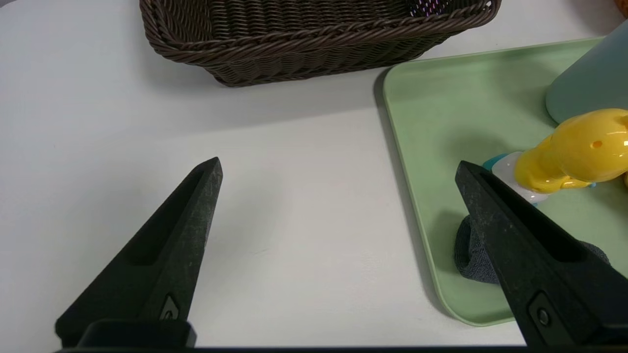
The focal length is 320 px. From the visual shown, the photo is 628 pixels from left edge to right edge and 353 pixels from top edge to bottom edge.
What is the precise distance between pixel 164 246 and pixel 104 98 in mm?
341

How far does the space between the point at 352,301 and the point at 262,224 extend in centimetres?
10.7

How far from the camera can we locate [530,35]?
374 mm

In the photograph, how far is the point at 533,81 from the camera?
35.1cm

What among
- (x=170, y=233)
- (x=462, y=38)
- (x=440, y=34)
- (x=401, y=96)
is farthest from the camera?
(x=462, y=38)

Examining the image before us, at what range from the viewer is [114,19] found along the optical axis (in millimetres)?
375

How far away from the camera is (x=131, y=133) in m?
0.328

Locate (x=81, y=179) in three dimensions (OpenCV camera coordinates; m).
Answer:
(-0.231, 0.001, 0.312)

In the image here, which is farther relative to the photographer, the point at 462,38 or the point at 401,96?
the point at 462,38

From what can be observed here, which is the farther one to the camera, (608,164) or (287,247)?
(287,247)

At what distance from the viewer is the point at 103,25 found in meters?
0.372

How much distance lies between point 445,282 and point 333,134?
177 mm

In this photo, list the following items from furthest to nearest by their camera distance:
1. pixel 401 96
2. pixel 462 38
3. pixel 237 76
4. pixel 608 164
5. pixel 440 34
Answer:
pixel 462 38, pixel 401 96, pixel 237 76, pixel 440 34, pixel 608 164

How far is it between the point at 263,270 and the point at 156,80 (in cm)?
24.0

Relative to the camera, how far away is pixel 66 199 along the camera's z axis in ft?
1.000

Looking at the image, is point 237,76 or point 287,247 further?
point 237,76

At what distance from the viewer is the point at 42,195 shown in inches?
12.05

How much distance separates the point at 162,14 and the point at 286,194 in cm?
18.5

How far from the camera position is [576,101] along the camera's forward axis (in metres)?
0.298

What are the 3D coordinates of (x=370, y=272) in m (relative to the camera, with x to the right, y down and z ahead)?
(0.052, 0.085, 0.288)

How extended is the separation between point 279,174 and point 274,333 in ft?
0.474

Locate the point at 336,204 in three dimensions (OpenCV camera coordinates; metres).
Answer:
(0.022, 0.025, 0.307)

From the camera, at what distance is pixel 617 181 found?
31.5cm
